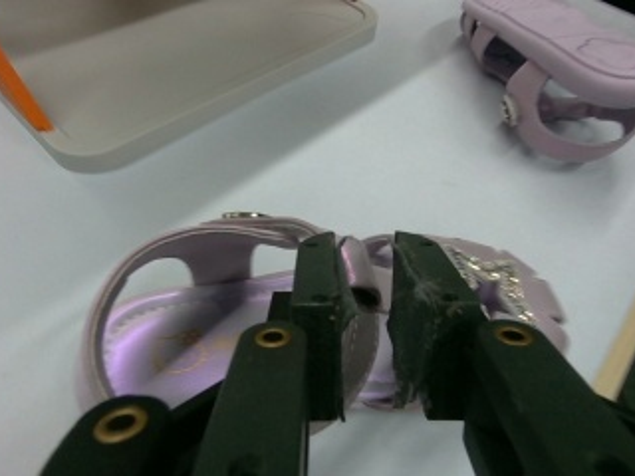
distance from the upright lilac sandal at (211, 328) to the spot at (54, 98) (centimetres) = 15.9
distance from camera to the spot at (4, 322) (centimetres) = 16.9
the upright lilac sandal at (211, 328) camera range (centimetres) = 17.3
